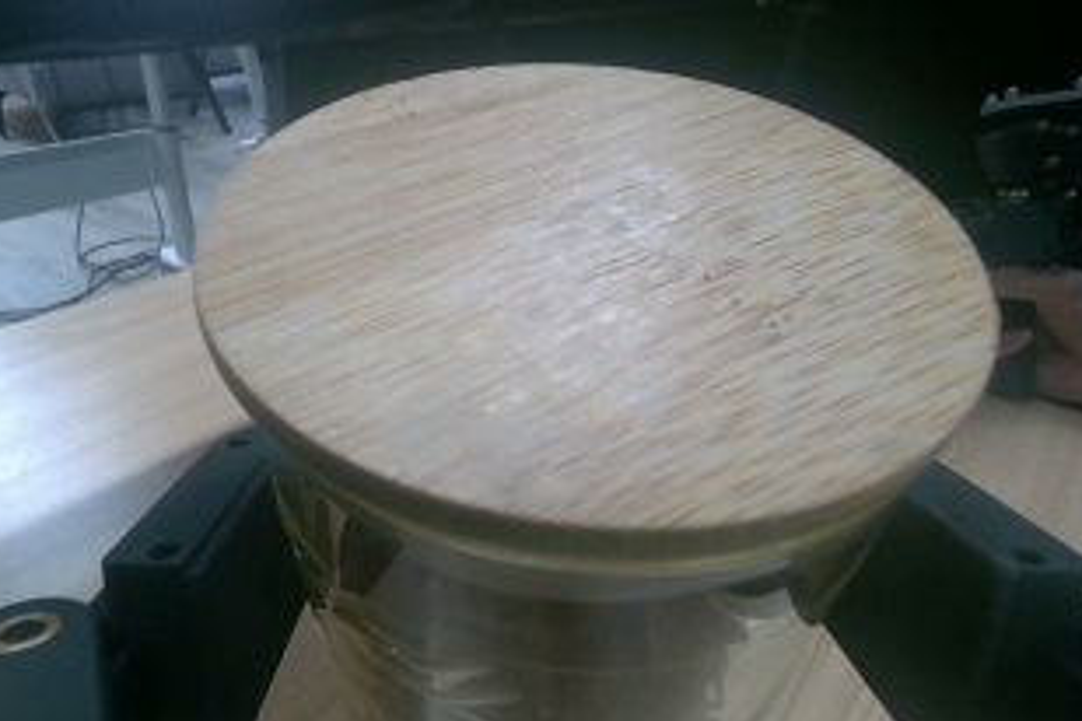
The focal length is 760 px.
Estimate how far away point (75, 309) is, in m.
0.51
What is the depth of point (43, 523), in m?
0.33
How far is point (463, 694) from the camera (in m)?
0.07
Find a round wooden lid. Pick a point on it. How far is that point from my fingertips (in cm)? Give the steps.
Where the fingertips would meet: pixel (558, 464), depth: about 11.2 cm
Round wooden lid: pixel (597, 306), depth: about 6.3 cm
Forward = object depth - fingertip depth = 6.3 - 11.2 = -4.9 cm
Right of the fingertips: about -0.2 cm
Down from the fingertips: about -1.6 cm
Distance = sqrt(forward^2 + right^2 + down^2) = sqrt((-4.9)^2 + (-0.2)^2 + (-1.6)^2) = 5.2 cm
